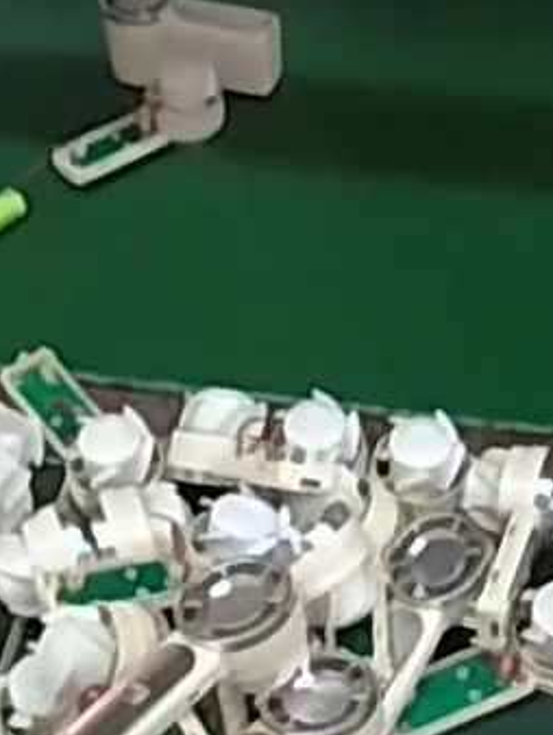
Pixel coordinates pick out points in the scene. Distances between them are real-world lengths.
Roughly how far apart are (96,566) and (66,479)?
0.213 ft

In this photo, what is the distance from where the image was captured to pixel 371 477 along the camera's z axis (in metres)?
0.557

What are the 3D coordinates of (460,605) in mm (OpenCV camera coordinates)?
(65, 85, 495)

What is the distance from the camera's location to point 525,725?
52.4 centimetres

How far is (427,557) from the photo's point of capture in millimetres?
515

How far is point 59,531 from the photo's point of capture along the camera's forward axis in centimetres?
52.7

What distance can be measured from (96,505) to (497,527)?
150mm

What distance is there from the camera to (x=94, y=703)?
17.48 inches

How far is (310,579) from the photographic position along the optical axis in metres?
0.473

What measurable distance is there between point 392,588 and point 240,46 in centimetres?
35.0

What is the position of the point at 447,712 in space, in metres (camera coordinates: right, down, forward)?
(0.061, 0.124, 0.500)

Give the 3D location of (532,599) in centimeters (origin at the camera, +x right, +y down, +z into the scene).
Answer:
(9.2, 8.3, 49.9)

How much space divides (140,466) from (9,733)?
0.119m

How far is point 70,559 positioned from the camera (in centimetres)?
51.7

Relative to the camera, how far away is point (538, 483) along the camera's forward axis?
523mm

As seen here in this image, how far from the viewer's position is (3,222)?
703 millimetres
